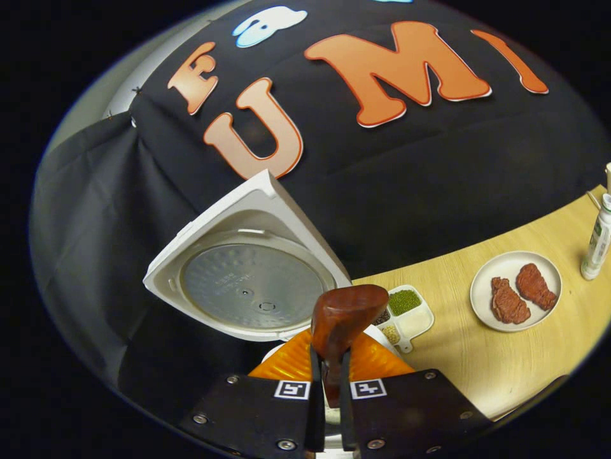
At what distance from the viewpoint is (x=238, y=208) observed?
5.57 inches

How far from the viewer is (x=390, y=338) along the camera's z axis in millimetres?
315

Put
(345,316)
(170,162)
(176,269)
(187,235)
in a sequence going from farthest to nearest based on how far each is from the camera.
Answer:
(170,162) > (176,269) > (187,235) > (345,316)

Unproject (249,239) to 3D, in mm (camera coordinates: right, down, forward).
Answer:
(-46, 9, 164)

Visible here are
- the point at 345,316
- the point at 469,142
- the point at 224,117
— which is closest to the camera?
the point at 345,316

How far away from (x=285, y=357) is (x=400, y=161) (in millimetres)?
446

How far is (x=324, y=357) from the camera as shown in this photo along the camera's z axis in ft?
0.30

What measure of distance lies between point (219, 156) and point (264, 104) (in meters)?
0.20

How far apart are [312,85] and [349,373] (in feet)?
1.70

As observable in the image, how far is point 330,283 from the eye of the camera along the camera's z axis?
0.20 metres

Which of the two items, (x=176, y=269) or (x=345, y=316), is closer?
(x=345, y=316)

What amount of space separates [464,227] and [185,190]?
82.9 cm

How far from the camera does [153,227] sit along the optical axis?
70.7 centimetres

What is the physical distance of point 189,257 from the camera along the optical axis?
17.4 centimetres

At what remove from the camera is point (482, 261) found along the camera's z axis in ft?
1.07

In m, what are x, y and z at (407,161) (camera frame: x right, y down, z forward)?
(0.217, -0.170, 0.386)

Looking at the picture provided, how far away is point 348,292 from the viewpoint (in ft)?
0.29

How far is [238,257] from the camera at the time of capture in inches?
6.90

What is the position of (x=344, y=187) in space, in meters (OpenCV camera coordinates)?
(0.092, -0.115, 0.473)

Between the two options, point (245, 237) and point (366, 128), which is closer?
point (245, 237)

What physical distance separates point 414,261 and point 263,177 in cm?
54.7

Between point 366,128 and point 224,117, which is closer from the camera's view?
point 366,128

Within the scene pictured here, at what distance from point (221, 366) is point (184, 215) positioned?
31.99 inches
